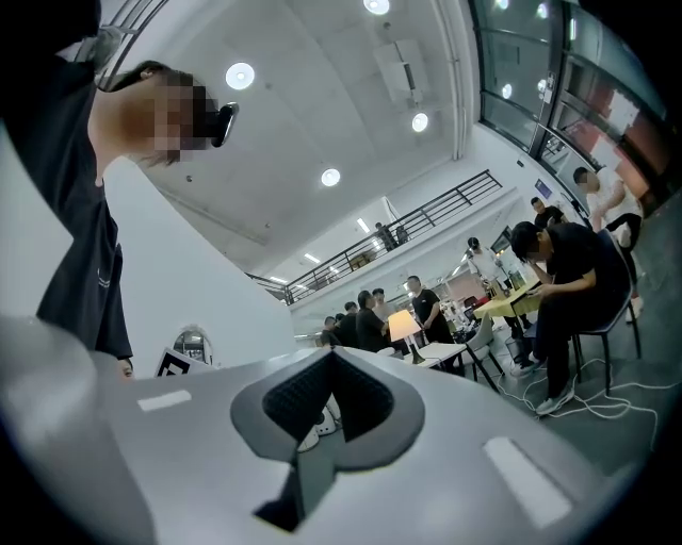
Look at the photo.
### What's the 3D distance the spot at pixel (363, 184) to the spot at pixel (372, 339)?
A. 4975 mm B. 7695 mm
A

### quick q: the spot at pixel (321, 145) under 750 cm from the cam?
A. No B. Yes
B

